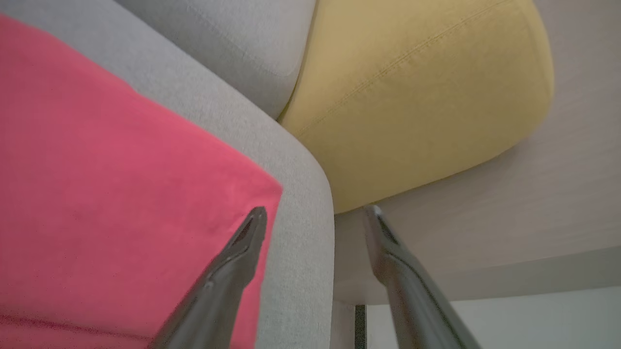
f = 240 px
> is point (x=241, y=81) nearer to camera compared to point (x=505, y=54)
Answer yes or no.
no
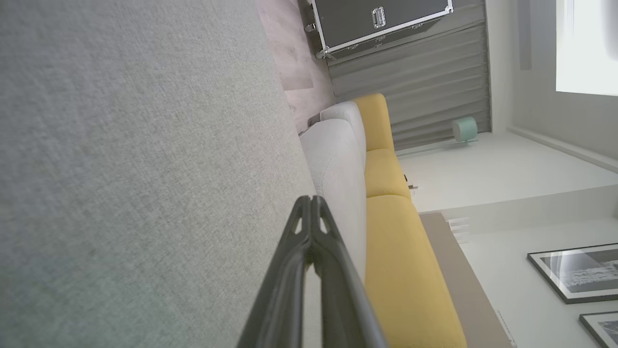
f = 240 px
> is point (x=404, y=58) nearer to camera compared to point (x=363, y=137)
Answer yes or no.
no
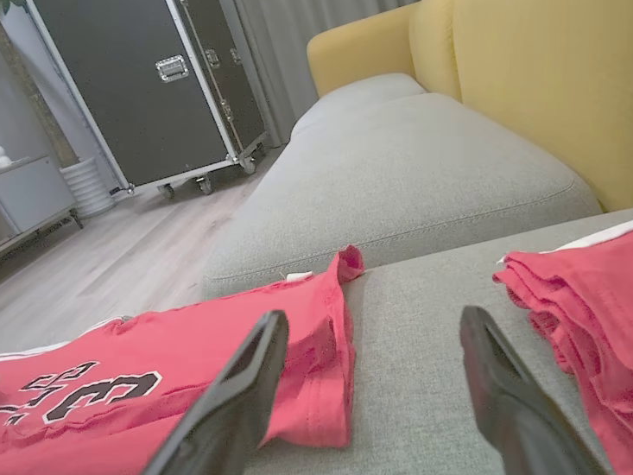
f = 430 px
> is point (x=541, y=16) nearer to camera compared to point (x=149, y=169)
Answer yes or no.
yes
